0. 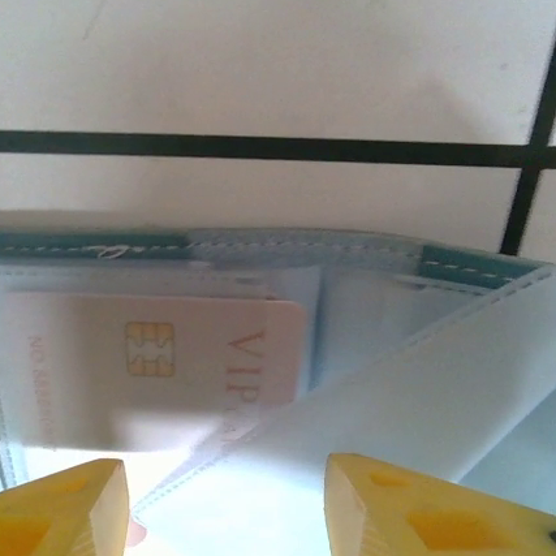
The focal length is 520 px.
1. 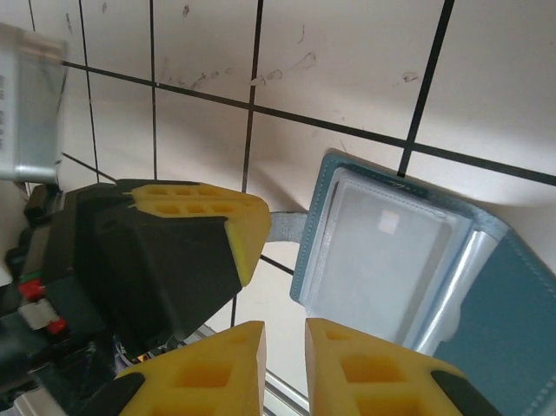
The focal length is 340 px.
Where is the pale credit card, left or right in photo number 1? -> right
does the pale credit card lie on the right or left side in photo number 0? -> left
